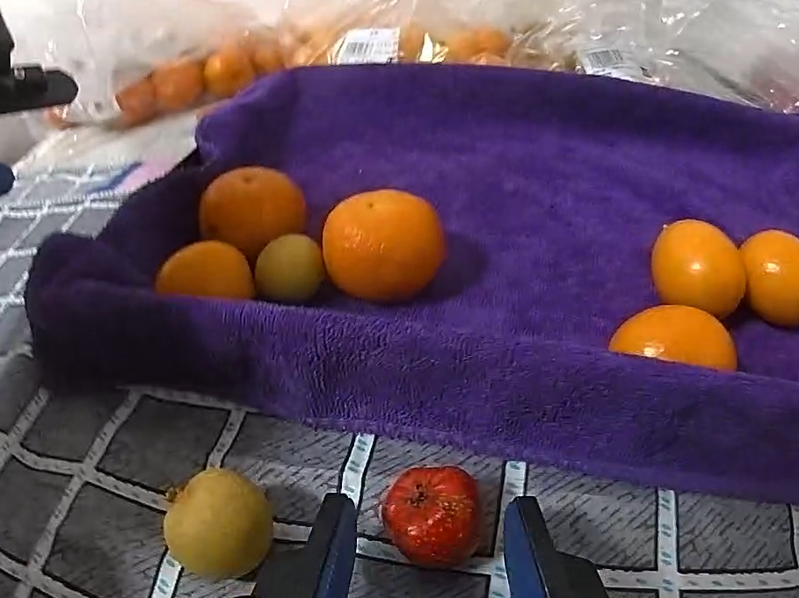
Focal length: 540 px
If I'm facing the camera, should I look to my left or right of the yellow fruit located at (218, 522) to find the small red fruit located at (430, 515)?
left
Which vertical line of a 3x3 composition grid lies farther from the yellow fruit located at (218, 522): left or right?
right
